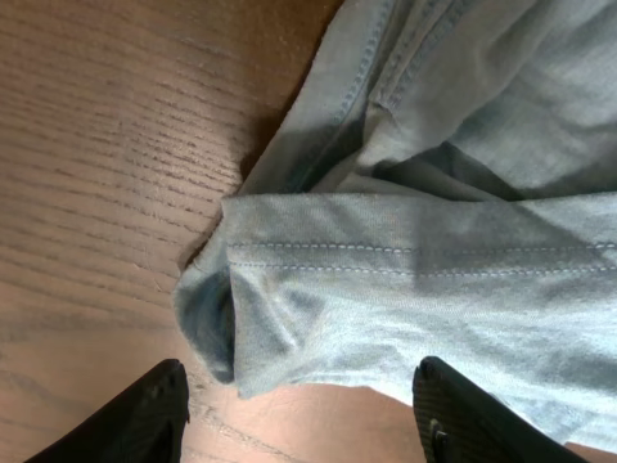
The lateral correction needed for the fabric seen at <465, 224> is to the right.
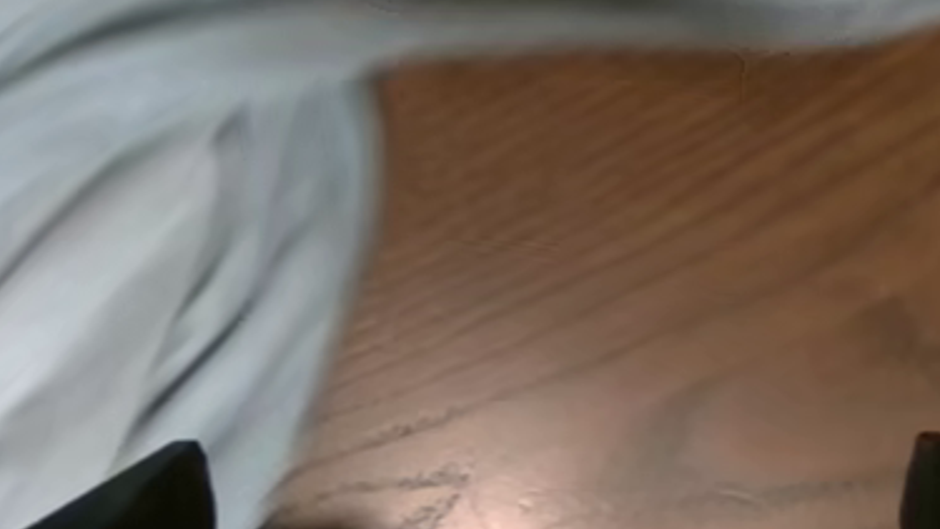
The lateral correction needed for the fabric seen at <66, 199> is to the left.
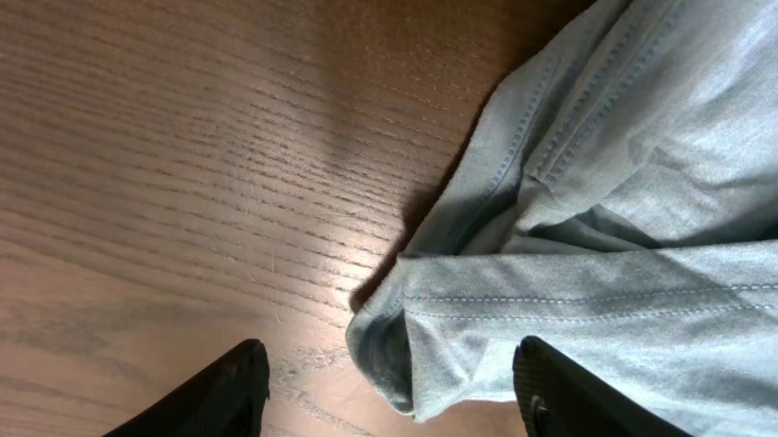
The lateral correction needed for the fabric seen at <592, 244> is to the right.
